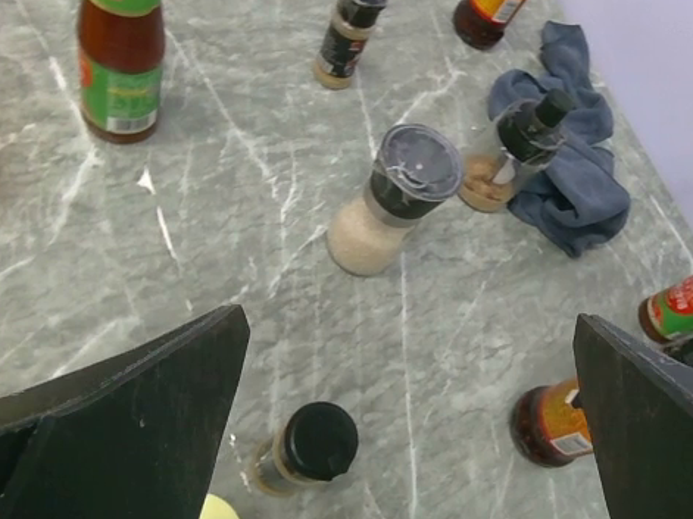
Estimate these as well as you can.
fingertips to the shaker @ 511,153 - 0.38 m
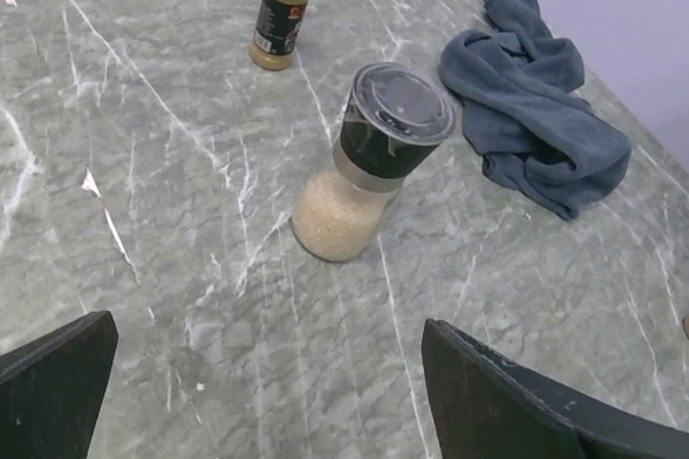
fingertips to the black-capped spice jar @ 286,0 - 0.35 m
